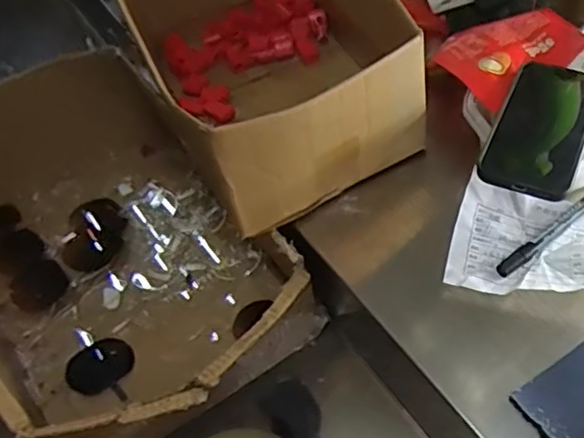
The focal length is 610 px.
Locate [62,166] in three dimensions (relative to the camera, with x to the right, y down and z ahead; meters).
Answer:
(-0.301, -0.067, 0.949)

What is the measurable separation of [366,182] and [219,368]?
0.224 metres

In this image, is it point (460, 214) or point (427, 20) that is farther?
point (427, 20)

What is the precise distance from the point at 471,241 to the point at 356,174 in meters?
0.129

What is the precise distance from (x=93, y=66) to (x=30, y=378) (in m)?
0.395

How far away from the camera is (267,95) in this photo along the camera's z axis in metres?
0.722

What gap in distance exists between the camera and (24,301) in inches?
29.15

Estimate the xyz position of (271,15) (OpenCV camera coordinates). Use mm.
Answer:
(-15, -238, 769)

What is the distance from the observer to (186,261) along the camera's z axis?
2.508 feet

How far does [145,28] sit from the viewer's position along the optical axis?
0.732 meters

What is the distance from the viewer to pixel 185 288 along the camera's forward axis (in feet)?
2.415

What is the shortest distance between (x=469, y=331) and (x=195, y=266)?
567 millimetres

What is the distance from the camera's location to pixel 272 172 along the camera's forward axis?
526 millimetres

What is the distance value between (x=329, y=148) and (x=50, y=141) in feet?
1.659

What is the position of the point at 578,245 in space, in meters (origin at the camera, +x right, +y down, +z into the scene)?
(0.259, 0.023, 0.509)

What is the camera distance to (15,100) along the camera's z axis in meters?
0.829

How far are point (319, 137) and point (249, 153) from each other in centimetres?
5.9

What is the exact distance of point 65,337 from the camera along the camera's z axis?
71.8cm

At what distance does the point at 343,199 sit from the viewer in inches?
23.66
